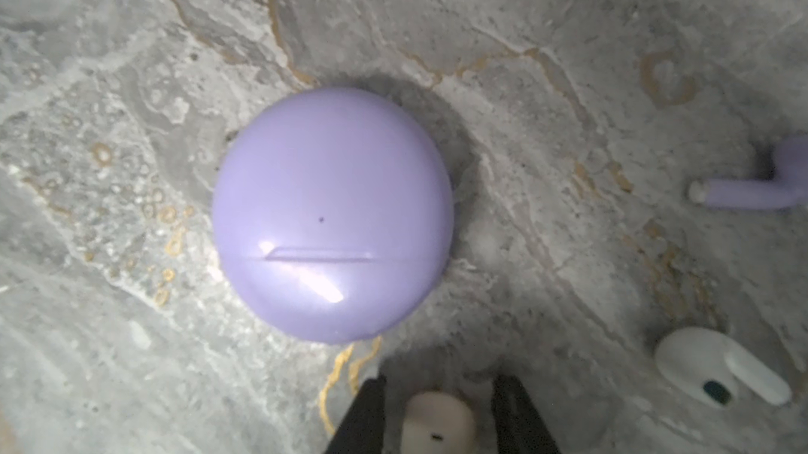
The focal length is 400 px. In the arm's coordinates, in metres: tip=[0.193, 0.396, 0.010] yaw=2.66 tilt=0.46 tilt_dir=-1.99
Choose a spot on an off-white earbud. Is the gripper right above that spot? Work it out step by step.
Off-white earbud: pixel (440, 429)
Going straight down, the gripper lands at: (437, 402)
Offset right in the image ~ 0.001 m
Offset up in the image ~ -0.004 m
Image right, in the arm's axes = (cos(yaw), sin(yaw)) = (cos(2.66), sin(2.66)) = (-0.886, 0.463)
Image up, in the arm's axes = (-sin(yaw), cos(yaw)) = (-0.463, -0.886)
Move = offset right * image right + offset up * image up = 0.001 * (-0.886, 0.463) + (-0.004) * (-0.463, -0.886) = (0.001, 0.004) m
Target = tip + move = (0.193, 0.396) + (0.001, 0.004) = (0.194, 0.400) m
Length of the move = sqrt(0.001**2 + 0.004**2) = 0.004 m
Lined up (within 0.02 m)? 0.004 < 0.02, so yes
